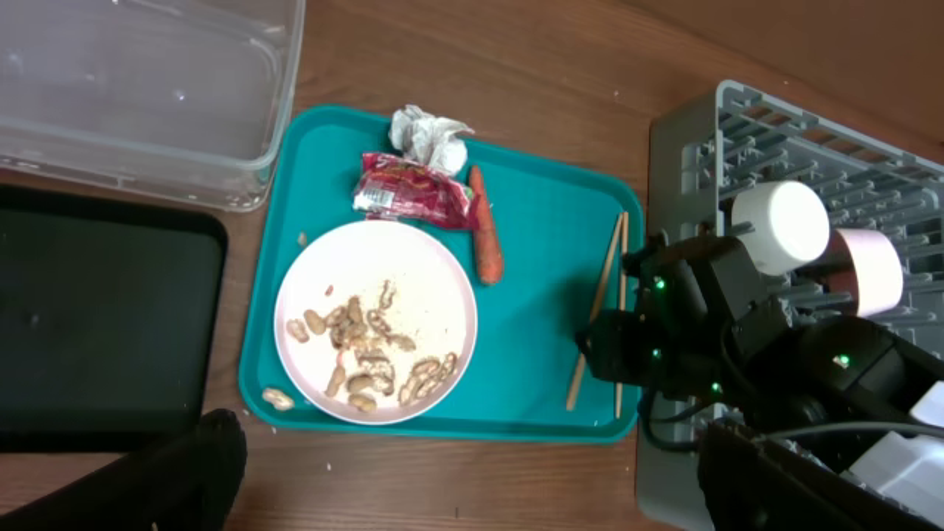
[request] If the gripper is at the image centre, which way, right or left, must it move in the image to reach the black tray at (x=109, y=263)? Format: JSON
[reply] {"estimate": "left"}
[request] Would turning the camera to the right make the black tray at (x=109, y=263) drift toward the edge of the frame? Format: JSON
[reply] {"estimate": "yes"}
